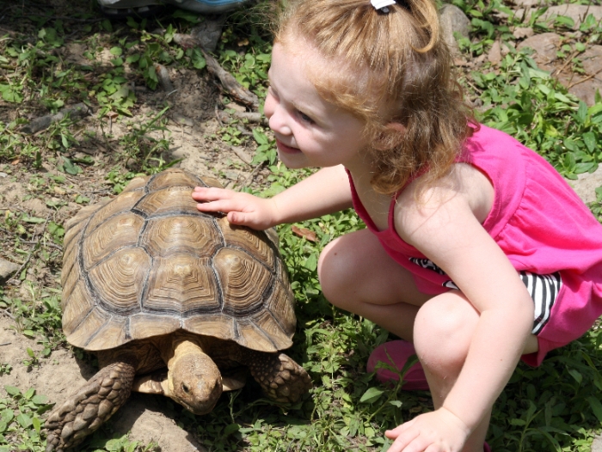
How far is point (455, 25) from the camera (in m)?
4.773
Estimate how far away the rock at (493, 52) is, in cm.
465.2
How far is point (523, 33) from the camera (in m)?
4.766
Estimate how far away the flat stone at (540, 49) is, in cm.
464.1
